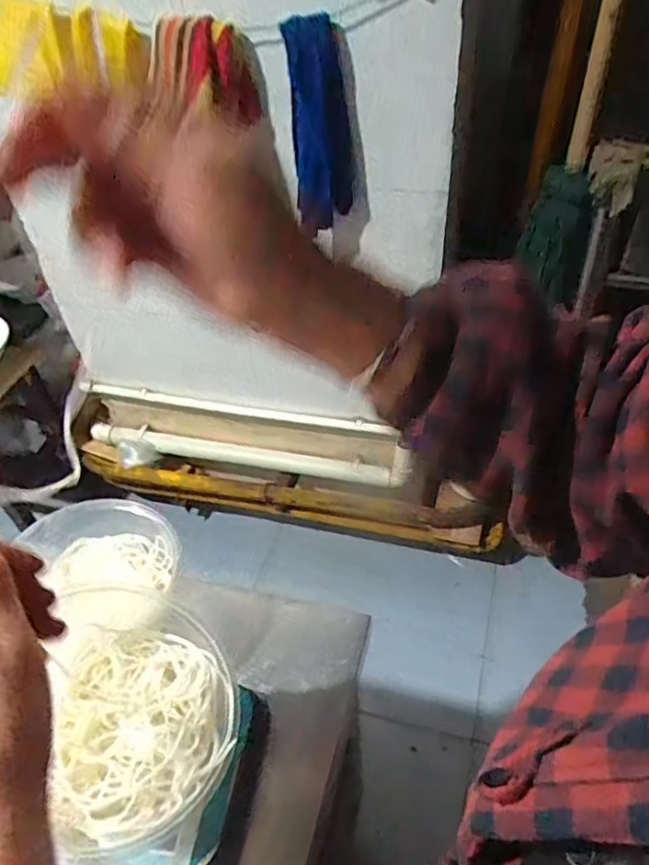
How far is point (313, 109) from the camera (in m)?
1.014
